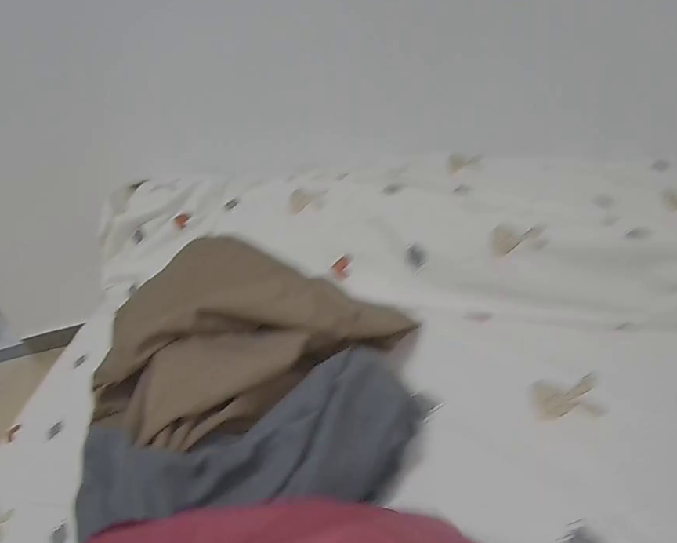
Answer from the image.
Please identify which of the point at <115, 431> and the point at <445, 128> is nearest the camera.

The point at <115, 431>

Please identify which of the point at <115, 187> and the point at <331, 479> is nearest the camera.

The point at <331, 479>

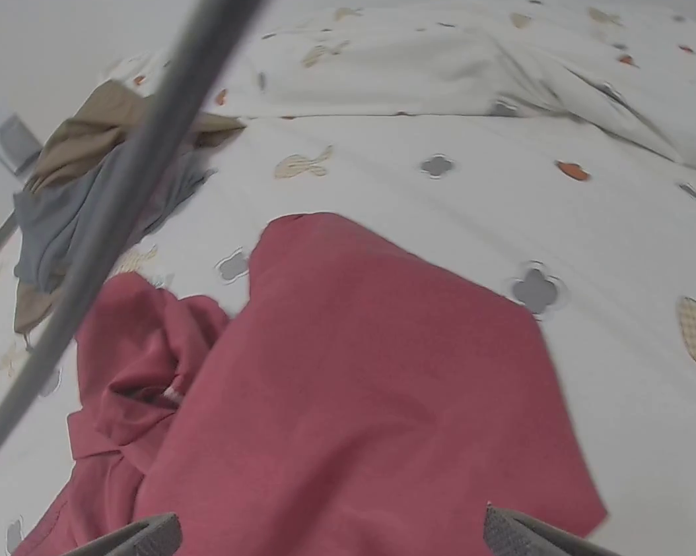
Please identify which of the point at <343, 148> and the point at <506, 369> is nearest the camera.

The point at <506, 369>

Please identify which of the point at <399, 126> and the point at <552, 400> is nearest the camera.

The point at <552, 400>

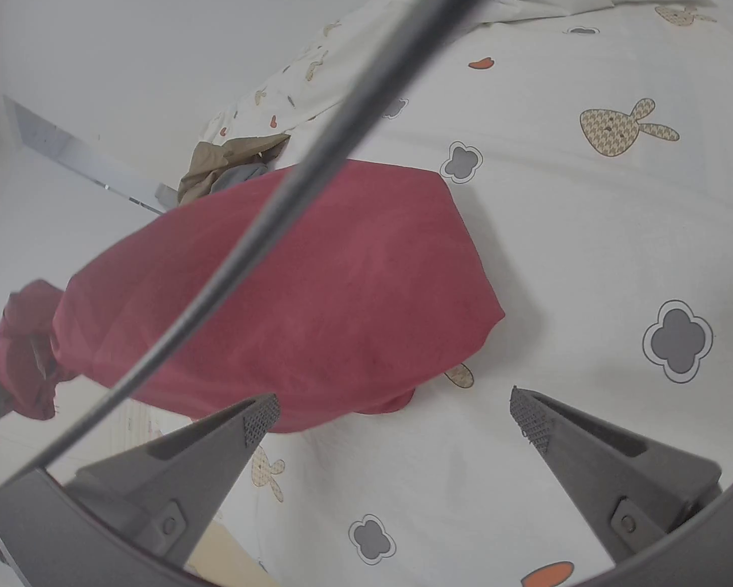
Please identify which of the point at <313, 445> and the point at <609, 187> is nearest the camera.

The point at <609, 187>

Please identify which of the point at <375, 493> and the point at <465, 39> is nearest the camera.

The point at <375, 493>

